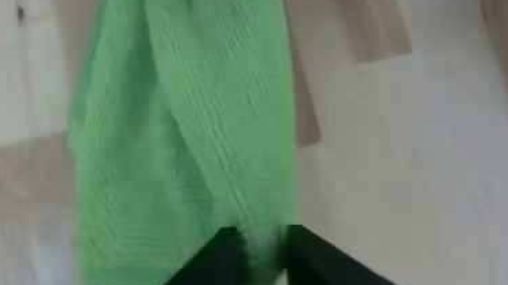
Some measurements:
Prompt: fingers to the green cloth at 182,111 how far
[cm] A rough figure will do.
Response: Measured from the fingertips, the green cloth at 182,111 is 4 centimetres away.

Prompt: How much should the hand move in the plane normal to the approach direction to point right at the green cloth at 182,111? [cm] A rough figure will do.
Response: The in-plane displacement from the gripper axis to the green cloth at 182,111 amounts to 2 centimetres to the left and 3 centimetres up.

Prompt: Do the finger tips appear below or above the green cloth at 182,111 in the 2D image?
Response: The finger tips appear below the green cloth at 182,111 in the 2D image.

